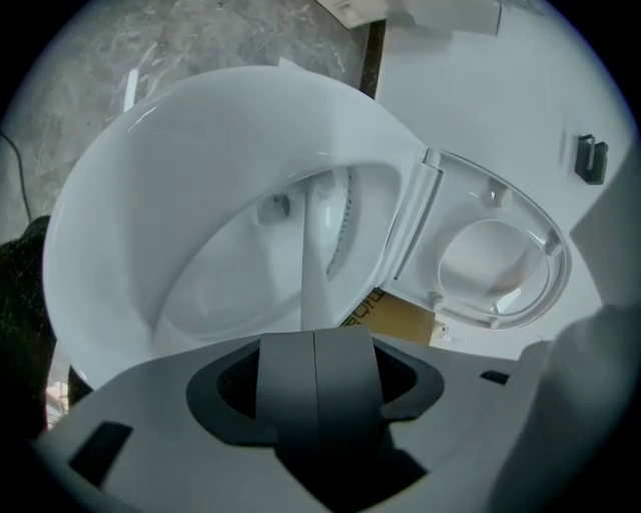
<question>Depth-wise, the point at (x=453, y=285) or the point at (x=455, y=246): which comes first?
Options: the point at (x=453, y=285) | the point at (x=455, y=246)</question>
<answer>the point at (x=455, y=246)</answer>
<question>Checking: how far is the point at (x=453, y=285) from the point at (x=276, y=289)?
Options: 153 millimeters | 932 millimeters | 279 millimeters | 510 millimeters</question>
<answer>510 millimeters</answer>
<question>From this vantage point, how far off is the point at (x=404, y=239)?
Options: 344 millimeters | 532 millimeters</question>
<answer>344 millimeters</answer>
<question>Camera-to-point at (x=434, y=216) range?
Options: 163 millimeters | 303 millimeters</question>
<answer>303 millimeters</answer>
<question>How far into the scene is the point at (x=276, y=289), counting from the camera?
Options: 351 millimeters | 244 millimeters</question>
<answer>351 millimeters</answer>
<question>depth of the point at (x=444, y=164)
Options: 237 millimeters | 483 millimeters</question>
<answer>237 millimeters</answer>
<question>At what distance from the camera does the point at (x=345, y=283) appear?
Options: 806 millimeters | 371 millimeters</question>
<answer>371 millimeters</answer>
